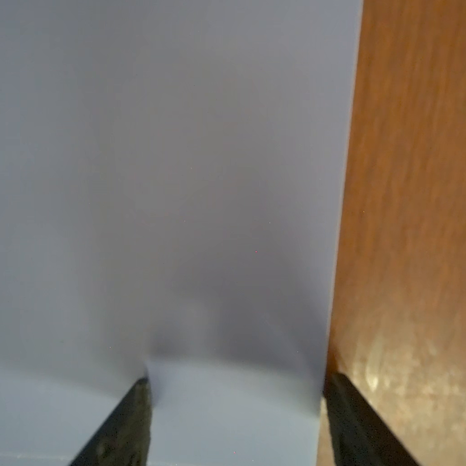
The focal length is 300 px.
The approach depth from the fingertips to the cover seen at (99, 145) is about 0.8 inches.
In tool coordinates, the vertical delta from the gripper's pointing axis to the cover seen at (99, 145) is 2.5 inches up.
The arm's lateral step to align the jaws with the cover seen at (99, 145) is 1.6 inches to the left.
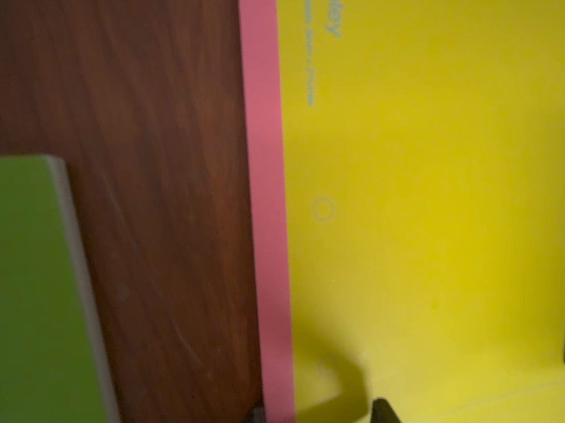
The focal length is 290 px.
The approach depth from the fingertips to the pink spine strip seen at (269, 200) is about 0.8 inches.
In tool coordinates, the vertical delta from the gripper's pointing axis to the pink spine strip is 2.3 inches up.
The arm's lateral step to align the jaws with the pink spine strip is 0.6 inches to the left.
